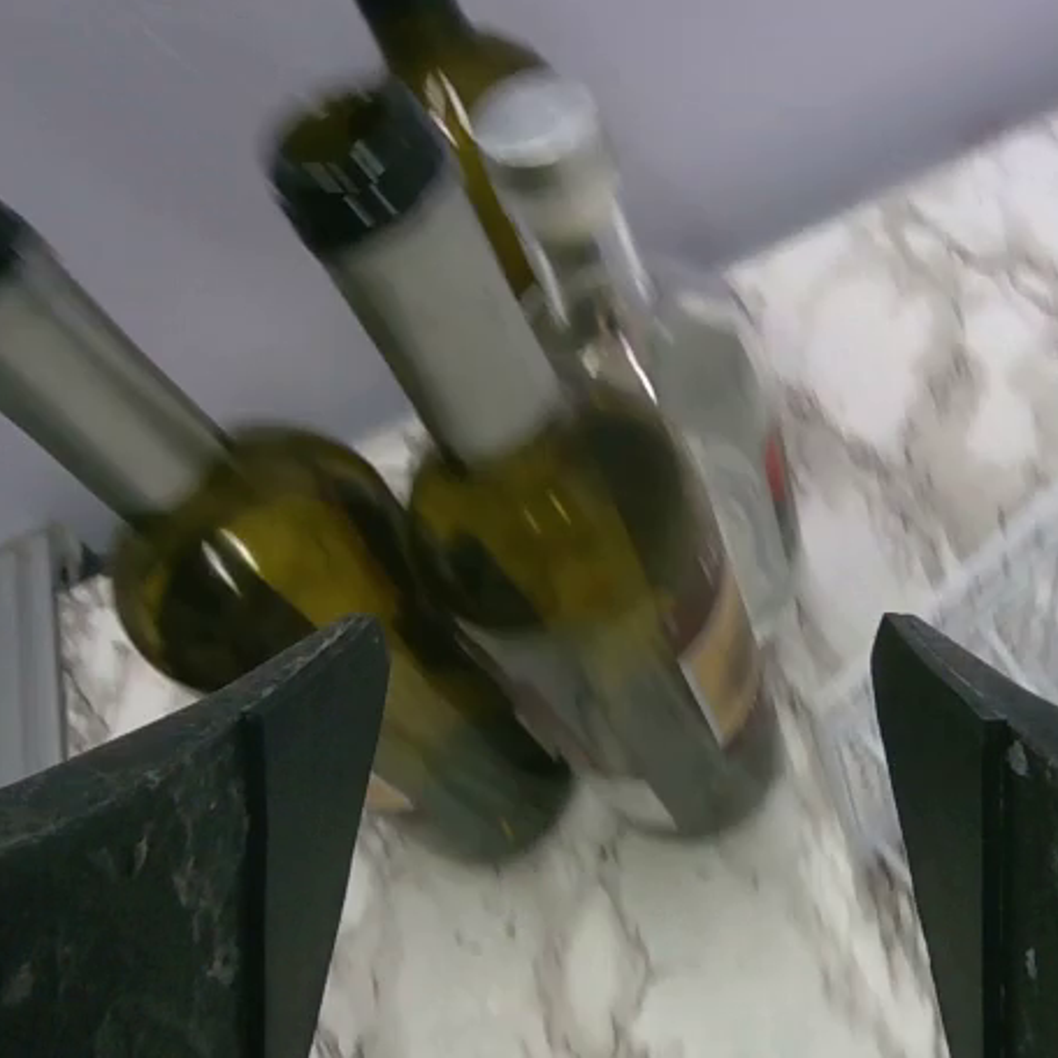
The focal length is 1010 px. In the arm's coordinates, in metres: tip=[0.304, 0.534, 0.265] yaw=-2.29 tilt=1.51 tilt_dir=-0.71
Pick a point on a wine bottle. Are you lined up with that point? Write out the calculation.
Wine bottle: at (639, 328)
Spot straight below the gripper: (790, 979)
Offset right in the picture ≈ -0.019 m
Offset up in the picture ≈ 0.147 m
Picture right, in the arm's axes = (cos(yaw), sin(yaw)) = (cos(-2.29), sin(-2.29)) = (-0.659, -0.752)
Picture up, in the arm's axes = (-sin(yaw), cos(yaw)) = (0.752, -0.659)
Move = offset right * picture right + offset up * picture up = -0.019 * (-0.659, -0.752) + 0.147 * (0.752, -0.659) = (0.123, -0.083) m
New position = tip + move = (0.304, 0.534) + (0.123, -0.083) = (0.427, 0.451) m
Distance to move = sqrt(0.123^2 + (-0.083)^2) = 0.148 m
Lined up (within 0.02 m)? 0.148 >= 0.02, so no
